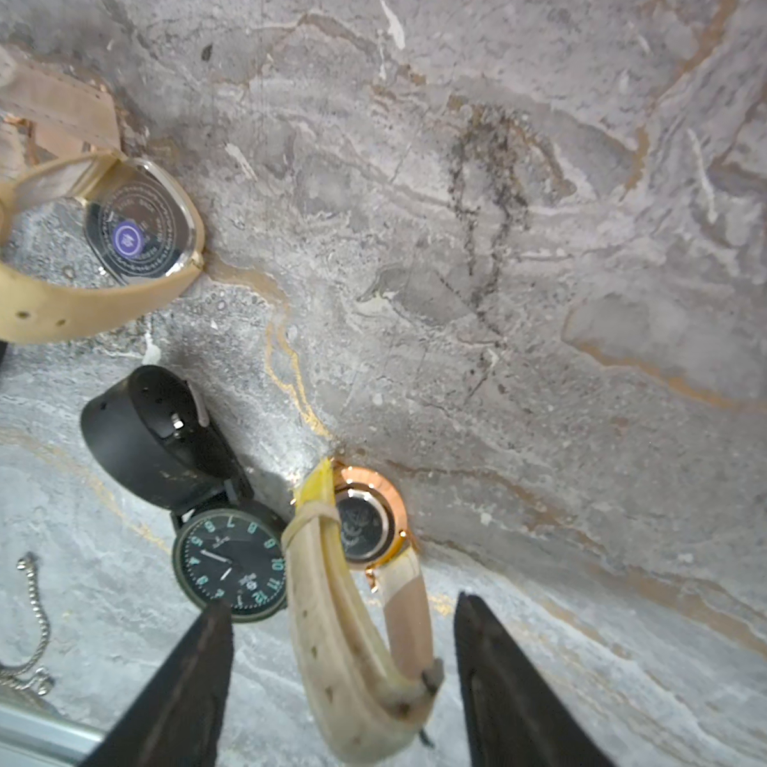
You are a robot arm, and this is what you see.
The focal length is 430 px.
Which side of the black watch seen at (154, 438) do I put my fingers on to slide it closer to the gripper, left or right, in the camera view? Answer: left
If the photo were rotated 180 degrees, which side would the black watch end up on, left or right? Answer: right
